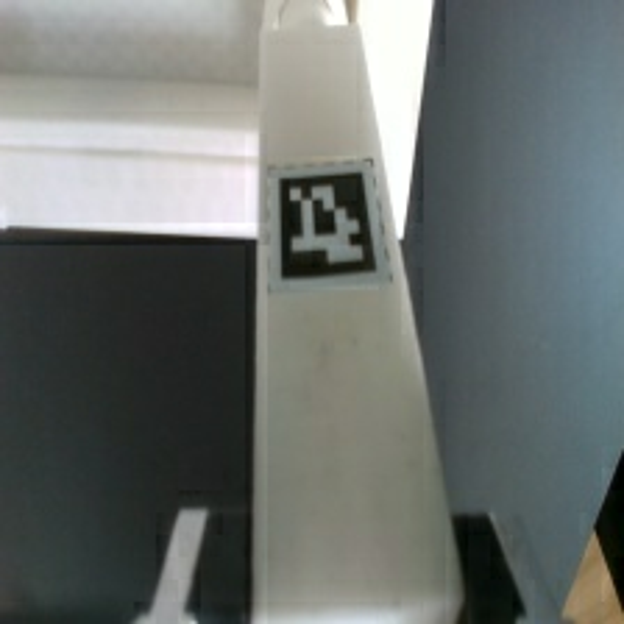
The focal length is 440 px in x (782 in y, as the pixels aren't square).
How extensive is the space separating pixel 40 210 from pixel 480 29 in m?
0.196

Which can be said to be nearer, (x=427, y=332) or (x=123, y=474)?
(x=427, y=332)

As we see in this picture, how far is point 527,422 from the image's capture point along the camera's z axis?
0.940ft

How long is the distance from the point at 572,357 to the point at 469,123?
0.120 m

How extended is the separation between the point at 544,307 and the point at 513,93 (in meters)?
0.083

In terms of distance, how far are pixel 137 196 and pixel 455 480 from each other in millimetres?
228

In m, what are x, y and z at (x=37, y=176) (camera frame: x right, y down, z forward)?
(-0.116, -0.030, 0.184)

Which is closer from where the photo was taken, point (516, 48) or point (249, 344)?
point (516, 48)

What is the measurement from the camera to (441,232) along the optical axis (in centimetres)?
23.2

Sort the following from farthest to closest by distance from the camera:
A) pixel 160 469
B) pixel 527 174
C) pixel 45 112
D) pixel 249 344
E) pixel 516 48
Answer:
1. pixel 160 469
2. pixel 249 344
3. pixel 527 174
4. pixel 516 48
5. pixel 45 112

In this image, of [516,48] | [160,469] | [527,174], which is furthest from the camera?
[160,469]

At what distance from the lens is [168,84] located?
0.193 meters

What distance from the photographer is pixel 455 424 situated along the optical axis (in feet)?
0.933

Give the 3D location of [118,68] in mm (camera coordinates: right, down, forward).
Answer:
(-87, -59, 194)

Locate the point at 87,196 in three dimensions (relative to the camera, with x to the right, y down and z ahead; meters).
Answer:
(-0.097, -0.026, 0.187)

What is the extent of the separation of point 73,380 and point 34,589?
139 millimetres

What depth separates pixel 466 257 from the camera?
9.40 inches

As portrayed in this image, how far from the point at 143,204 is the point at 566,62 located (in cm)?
19.3

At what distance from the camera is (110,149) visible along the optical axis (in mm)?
181

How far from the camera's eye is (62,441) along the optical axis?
0.918ft

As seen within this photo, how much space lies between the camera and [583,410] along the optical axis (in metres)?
0.285

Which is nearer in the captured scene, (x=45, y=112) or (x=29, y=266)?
(x=45, y=112)

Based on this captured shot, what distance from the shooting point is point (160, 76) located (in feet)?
0.641
